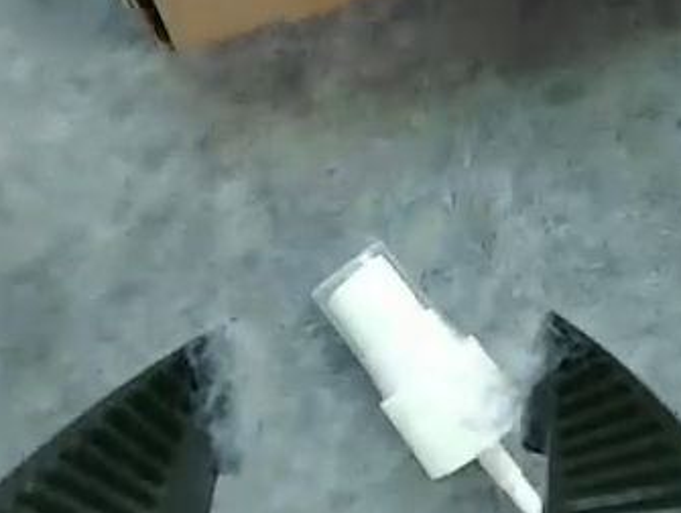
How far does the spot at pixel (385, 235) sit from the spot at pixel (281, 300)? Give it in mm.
25 mm
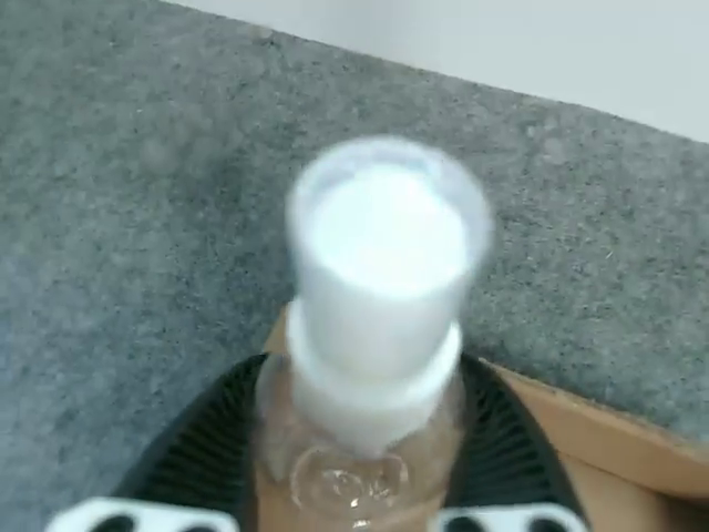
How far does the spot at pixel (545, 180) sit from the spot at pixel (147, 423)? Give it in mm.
180 mm
